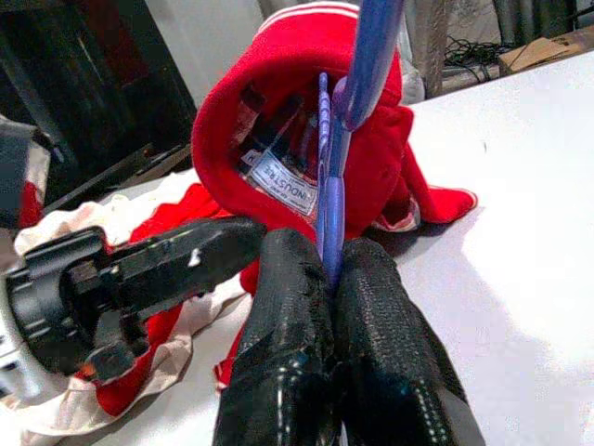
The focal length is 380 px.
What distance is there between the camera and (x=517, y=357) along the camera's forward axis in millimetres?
195

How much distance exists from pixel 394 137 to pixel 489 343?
0.128 metres

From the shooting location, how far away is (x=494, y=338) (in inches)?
8.26

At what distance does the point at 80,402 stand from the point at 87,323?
0.137 m

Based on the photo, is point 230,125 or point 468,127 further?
point 468,127

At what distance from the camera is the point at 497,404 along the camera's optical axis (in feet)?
0.588

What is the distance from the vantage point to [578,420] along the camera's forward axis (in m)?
0.162

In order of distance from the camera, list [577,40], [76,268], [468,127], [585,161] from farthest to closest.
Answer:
[577,40]
[468,127]
[585,161]
[76,268]

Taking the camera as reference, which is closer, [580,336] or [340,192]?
[340,192]

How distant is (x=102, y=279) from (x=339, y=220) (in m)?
0.142

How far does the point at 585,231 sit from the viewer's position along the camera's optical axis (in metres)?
0.254

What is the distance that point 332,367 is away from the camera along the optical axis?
61mm

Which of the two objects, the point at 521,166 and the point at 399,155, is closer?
the point at 399,155

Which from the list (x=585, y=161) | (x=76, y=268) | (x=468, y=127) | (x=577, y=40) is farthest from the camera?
(x=577, y=40)

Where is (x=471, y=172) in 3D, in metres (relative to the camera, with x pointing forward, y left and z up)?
(0.381, -0.181, 0.050)

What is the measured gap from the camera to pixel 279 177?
0.238 m

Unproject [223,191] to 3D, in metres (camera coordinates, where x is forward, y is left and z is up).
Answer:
(0.226, 0.043, 0.018)

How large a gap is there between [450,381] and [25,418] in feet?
1.022

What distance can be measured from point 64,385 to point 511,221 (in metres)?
0.311

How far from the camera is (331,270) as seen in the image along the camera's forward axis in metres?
0.083

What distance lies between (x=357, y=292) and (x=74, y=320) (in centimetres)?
15.5

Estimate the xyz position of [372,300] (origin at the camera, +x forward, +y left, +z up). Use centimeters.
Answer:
(6.7, -1.4, -1.4)

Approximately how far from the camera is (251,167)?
23.6 centimetres
